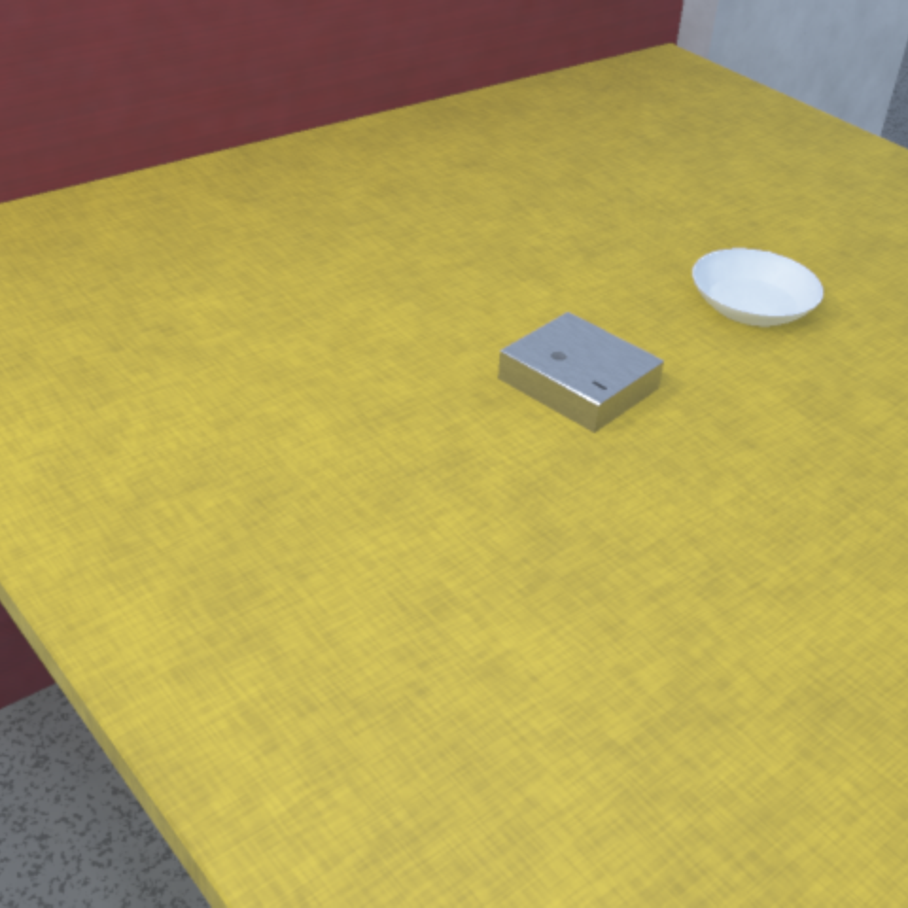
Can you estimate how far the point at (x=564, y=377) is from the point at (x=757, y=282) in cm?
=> 29.2
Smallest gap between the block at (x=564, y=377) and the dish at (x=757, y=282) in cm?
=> 12.0
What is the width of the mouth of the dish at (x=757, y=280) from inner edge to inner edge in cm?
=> 11.7
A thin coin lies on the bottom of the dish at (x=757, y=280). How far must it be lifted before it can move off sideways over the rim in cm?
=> 2.1
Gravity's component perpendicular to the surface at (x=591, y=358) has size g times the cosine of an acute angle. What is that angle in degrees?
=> 0
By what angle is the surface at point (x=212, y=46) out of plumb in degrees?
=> 0
